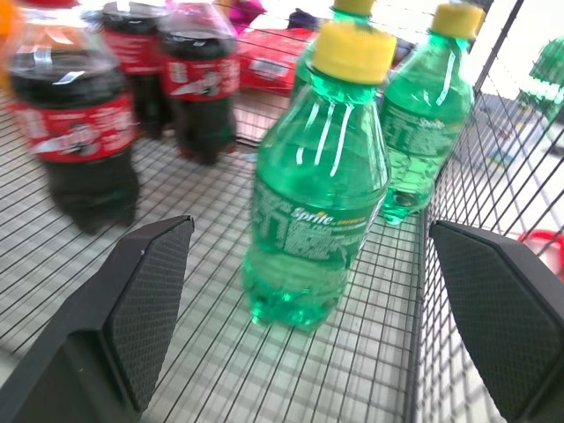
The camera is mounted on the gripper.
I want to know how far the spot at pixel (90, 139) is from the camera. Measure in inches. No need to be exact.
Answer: The spot at pixel (90, 139) sits about 8 in away.
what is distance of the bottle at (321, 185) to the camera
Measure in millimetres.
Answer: Looks like 144 mm.
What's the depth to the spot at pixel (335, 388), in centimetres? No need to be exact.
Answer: Looks like 19 cm.
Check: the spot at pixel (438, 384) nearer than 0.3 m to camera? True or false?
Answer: True
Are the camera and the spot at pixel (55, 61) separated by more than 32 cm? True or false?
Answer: False
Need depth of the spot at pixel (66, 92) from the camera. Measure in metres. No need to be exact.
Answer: Maybe 0.19 m.
